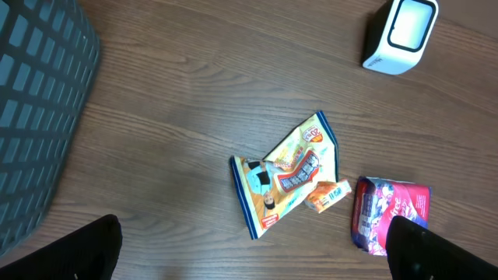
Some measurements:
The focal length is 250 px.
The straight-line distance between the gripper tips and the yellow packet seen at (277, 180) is 13.0in.
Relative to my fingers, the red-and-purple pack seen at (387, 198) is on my right.
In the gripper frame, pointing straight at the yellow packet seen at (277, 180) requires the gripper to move down.
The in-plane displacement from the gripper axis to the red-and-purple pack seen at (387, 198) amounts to 9.5in right and 8.4in down.
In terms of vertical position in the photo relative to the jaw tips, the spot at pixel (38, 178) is further up.
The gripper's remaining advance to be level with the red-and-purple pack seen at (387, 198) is 11.0in.
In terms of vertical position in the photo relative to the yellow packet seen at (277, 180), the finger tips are further down.
